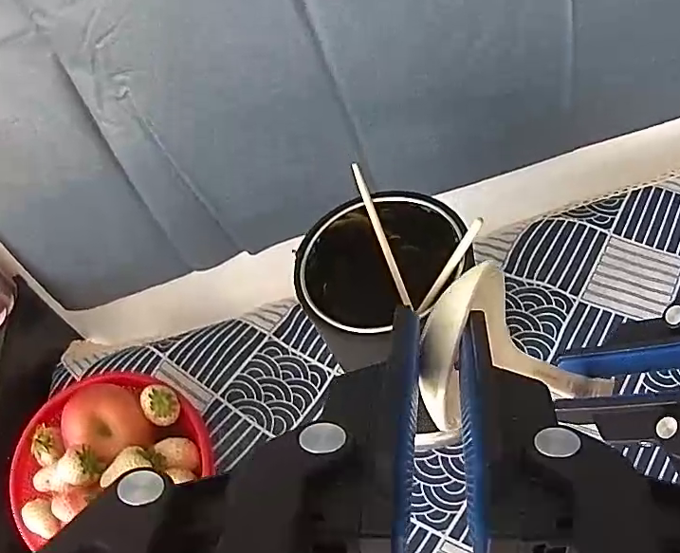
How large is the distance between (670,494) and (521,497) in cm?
2.1

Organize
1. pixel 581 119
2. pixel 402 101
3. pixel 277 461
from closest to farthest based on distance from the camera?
pixel 277 461 < pixel 402 101 < pixel 581 119

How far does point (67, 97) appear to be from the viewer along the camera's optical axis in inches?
16.41

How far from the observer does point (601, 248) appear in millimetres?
472

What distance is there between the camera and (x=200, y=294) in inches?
23.38

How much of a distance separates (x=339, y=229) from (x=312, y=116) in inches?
5.39

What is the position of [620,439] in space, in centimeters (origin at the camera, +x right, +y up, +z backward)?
(8.8, -5.6, -17.0)

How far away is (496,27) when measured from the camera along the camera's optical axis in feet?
1.350

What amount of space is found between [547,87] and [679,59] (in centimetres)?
14.2

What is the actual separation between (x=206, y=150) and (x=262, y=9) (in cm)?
13.6

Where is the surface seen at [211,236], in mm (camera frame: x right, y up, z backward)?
(-124, 36, -555)

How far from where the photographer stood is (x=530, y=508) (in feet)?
0.234

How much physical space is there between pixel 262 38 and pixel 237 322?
0.260m

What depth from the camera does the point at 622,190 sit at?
0.506m

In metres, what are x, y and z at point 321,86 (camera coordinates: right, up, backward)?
(-0.017, 0.146, -0.438)

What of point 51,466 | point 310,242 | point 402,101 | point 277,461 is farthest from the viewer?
point 402,101

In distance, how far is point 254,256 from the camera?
0.583 meters

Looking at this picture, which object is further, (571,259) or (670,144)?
(670,144)

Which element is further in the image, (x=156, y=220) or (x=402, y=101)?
(x=156, y=220)

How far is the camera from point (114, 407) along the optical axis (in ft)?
1.348

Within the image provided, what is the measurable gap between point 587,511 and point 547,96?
1.553ft

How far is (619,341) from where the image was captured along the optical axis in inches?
7.21

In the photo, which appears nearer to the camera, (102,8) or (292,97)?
(102,8)
